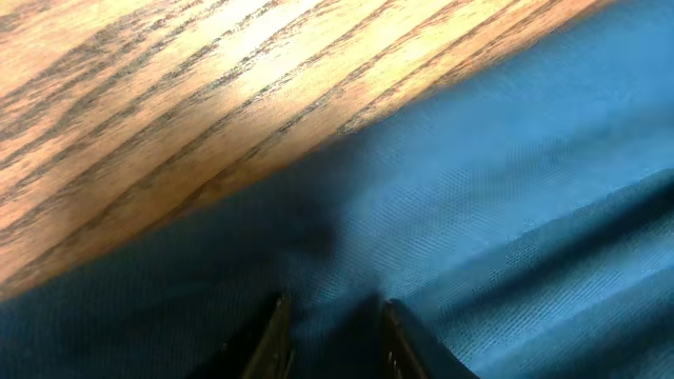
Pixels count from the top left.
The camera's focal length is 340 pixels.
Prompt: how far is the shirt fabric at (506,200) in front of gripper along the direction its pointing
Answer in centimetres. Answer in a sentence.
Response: The approach depth from the fingertips to the shirt fabric at (506,200) is about 1.8 cm.

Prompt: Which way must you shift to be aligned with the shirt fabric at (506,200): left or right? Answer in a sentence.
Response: To bring the tool in line with the shirt fabric at (506,200), nudge it right.

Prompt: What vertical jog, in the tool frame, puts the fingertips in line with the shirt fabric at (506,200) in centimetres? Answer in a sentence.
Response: Viewed through the wrist-mounted camera, the shirt fabric at (506,200) is displaced vertically from the gripper's boresight by 2.5 cm up.

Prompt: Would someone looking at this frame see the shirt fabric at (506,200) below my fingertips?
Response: No.

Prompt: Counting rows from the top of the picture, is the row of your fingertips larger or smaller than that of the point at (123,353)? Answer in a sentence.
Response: The row number is smaller for the fingertips.

